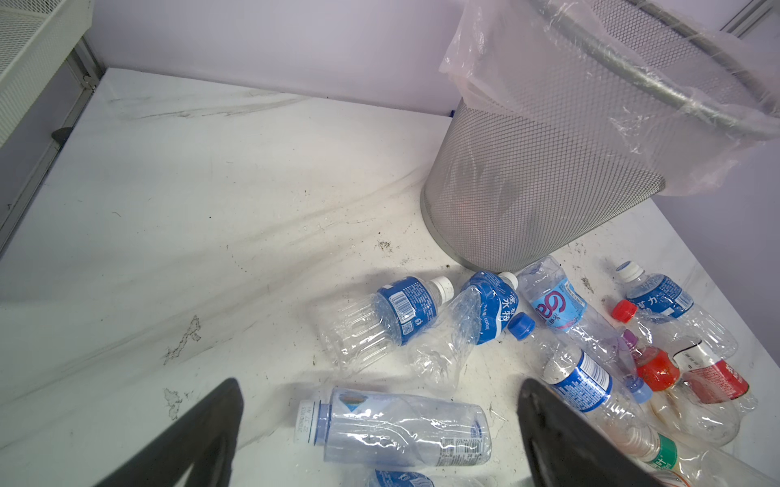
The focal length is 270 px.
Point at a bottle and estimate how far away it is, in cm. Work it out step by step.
Pixel: (380, 430)
Opposite edges: (296, 422), (491, 441)
Span in pixels = √((491 - 296)² + (441 - 422)²) = 196 px
Real span ≈ 18.4 cm
Depth = focal length · real span / span in pixels = 270 · 18.4 / 196 = 25.3 cm
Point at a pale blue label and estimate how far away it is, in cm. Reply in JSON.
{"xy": [562, 307], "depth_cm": 36.2}
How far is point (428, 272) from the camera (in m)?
0.399
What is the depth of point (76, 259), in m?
0.293
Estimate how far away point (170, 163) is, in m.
0.378
